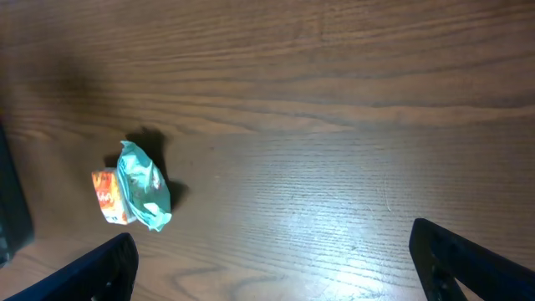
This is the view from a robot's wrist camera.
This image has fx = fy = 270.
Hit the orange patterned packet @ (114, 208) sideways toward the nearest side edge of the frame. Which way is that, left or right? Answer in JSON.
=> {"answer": "left"}
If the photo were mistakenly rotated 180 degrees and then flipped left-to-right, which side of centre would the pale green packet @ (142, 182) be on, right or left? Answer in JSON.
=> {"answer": "left"}
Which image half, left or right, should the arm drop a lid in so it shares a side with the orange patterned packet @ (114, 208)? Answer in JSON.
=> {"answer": "left"}
